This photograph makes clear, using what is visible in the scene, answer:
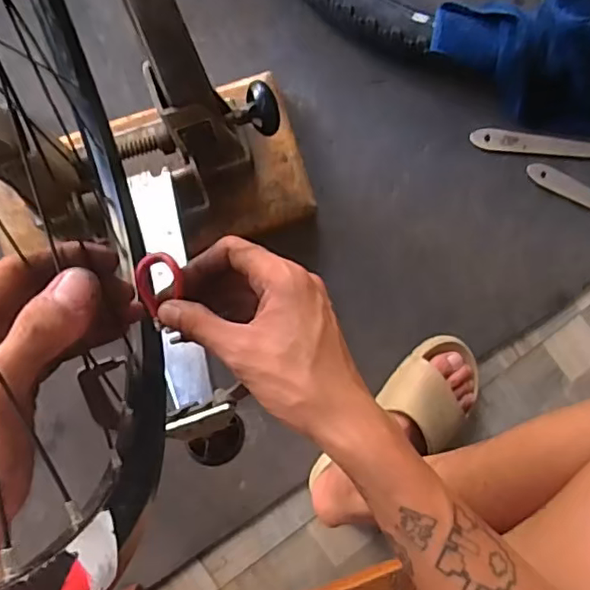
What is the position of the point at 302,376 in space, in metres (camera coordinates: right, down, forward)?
(0.005, 0.046, 0.314)

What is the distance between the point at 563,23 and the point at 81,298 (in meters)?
0.68

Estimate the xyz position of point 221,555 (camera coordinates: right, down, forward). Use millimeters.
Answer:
(-96, 342, 723)

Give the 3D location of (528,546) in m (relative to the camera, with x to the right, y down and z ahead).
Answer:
(0.163, 0.175, 0.376)

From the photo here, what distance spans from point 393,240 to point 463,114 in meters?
0.19

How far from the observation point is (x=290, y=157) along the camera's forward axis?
2.310ft

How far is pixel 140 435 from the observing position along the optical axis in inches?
11.77

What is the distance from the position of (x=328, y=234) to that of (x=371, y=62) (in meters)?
0.24

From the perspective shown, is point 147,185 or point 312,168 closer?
point 147,185

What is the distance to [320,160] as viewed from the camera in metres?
0.76

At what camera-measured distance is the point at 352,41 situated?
2.517 feet

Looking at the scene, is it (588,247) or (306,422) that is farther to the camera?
(588,247)

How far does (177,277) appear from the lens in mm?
351

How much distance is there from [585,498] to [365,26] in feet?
1.97

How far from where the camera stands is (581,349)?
0.76m

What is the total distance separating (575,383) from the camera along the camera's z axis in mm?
749

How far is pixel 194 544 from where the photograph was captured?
28.32 inches

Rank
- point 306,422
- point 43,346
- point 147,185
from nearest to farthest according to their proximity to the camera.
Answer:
1. point 43,346
2. point 306,422
3. point 147,185

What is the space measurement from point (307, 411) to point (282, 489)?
0.46 meters

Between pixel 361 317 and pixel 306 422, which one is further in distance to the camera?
pixel 361 317

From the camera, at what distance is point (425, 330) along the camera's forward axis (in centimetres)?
74.2

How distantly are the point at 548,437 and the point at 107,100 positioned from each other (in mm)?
647

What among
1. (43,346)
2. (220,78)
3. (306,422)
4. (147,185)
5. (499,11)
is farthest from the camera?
(220,78)
